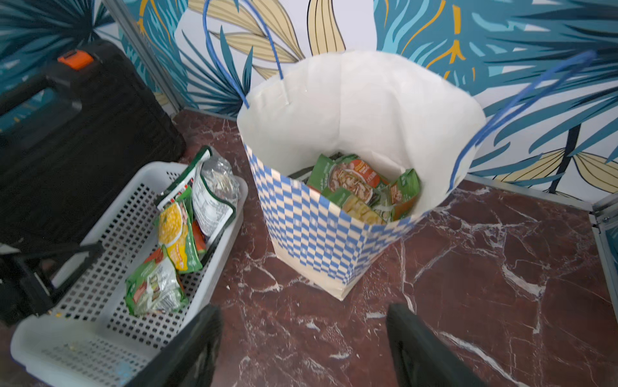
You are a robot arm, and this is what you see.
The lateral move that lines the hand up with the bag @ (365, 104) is 11.1 centimeters to the right.
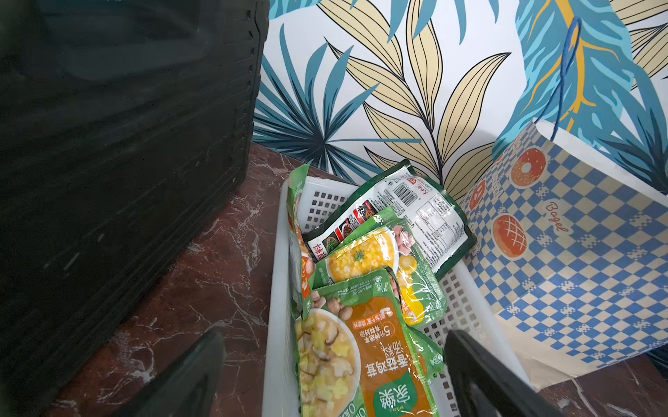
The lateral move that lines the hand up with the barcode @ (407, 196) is 10.8 centimeters to the right.
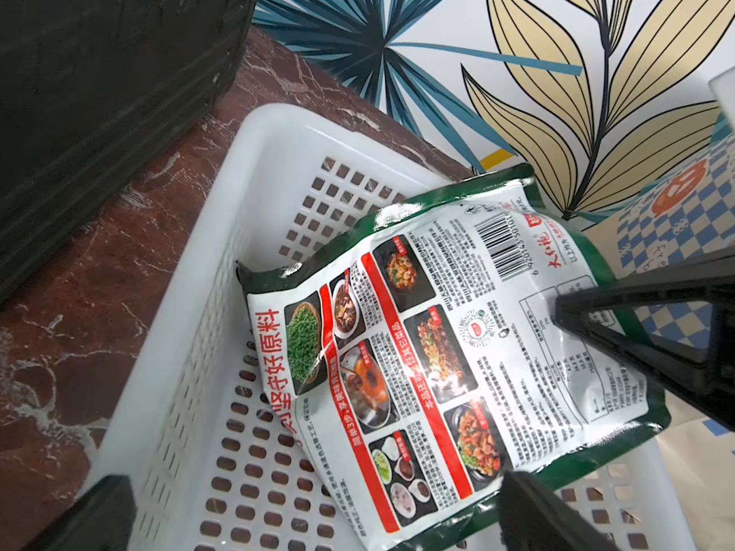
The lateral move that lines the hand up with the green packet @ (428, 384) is 6.1 centimeters to the right.
